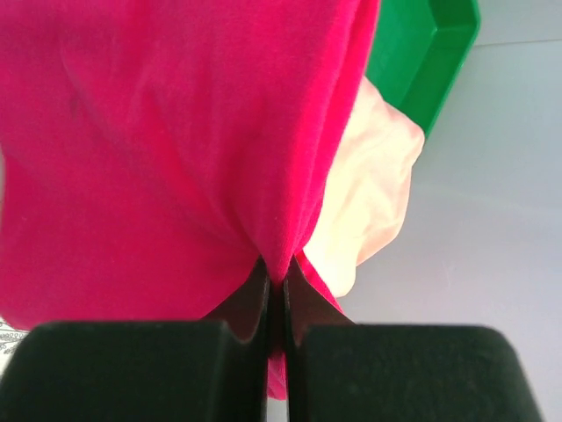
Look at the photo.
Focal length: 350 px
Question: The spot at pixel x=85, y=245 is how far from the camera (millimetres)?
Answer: 189 mm.

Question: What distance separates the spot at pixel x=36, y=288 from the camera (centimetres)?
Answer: 19.8 cm.

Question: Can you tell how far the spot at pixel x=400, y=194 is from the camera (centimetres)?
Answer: 36.7 cm.

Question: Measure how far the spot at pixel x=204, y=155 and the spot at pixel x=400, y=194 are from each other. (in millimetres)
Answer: 263 mm.

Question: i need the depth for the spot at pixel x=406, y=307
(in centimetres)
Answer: 47.2 cm.

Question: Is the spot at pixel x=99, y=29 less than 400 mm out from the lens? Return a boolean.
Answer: True

